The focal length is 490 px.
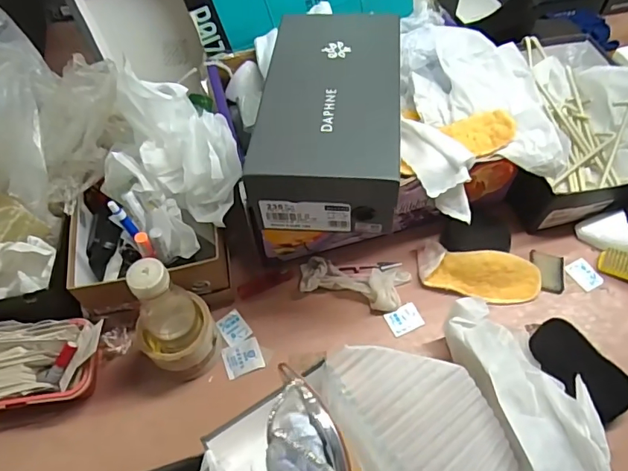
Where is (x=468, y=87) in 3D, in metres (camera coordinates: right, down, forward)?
(0.210, -0.201, 0.663)

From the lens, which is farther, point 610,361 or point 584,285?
point 584,285

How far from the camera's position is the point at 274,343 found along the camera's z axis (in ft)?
2.13

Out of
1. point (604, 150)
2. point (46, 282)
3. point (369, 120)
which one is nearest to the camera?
point (369, 120)

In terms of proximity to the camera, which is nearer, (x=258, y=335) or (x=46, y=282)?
(x=46, y=282)

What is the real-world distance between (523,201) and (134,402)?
61.3 cm

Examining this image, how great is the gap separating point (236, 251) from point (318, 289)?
140mm

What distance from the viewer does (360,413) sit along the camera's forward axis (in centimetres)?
52.0

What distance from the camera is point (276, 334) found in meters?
0.66

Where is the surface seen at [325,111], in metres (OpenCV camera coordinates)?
(0.013, -0.139, 0.545)

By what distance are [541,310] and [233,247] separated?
1.470ft

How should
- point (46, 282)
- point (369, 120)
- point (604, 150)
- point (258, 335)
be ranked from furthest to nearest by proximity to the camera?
point (604, 150) → point (258, 335) → point (46, 282) → point (369, 120)

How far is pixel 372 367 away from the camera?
0.53 metres

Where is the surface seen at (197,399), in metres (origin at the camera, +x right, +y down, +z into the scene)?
(-0.148, 0.209, 0.622)

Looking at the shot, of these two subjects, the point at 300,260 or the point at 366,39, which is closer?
the point at 366,39

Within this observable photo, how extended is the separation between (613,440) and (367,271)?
35.8cm

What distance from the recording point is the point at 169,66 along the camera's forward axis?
795 millimetres

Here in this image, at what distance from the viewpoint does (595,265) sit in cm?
70.7

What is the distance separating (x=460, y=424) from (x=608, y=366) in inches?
8.94

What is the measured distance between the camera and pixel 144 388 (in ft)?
2.03

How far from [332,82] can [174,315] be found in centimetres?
33.1

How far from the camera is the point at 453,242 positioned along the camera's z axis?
2.354ft

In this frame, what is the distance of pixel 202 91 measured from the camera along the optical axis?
0.74m
